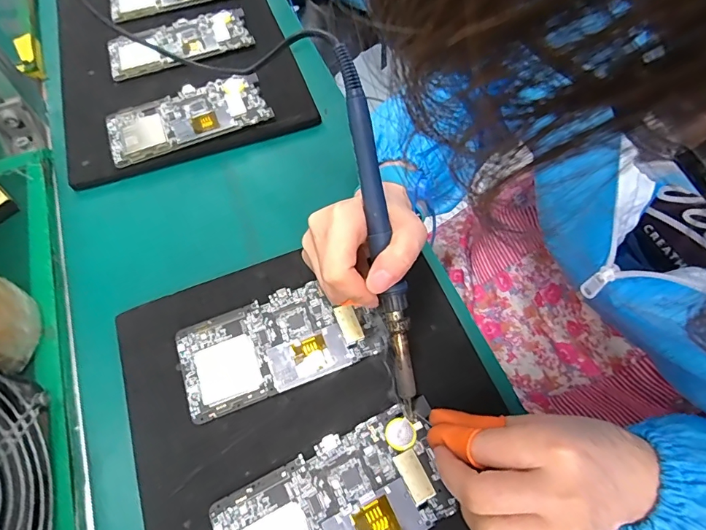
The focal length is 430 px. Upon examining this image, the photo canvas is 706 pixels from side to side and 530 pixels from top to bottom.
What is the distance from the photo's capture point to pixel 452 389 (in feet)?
0.98

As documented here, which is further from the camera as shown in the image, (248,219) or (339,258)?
(248,219)

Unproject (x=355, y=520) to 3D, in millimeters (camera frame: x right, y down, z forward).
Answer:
(2, 156, 260)

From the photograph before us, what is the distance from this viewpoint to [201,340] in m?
0.32

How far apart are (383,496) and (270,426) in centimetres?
8.4

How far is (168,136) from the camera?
41.2cm

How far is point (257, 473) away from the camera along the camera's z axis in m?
0.28

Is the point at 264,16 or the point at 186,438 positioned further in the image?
the point at 264,16

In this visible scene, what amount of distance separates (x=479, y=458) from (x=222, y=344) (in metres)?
0.19

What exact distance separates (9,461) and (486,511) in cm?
26.1

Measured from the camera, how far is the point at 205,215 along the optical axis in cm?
40.6

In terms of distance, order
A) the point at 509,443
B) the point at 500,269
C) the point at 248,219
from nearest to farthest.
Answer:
1. the point at 509,443
2. the point at 248,219
3. the point at 500,269

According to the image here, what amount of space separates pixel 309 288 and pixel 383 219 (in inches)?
3.79

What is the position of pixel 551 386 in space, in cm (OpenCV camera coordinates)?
(19.0, 11.6, 40.7)

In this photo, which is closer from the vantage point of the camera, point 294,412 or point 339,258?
point 339,258

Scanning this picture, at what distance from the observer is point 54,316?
0.33 metres

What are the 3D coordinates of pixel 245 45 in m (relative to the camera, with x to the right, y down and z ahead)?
(-0.119, -0.242, 0.471)

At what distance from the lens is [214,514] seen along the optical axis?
0.27 metres

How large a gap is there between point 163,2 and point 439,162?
0.40 meters

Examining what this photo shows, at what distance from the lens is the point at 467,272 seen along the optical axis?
0.50 m

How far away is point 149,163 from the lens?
403mm

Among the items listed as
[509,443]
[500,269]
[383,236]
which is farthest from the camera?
[500,269]

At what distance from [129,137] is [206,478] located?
1.032 feet
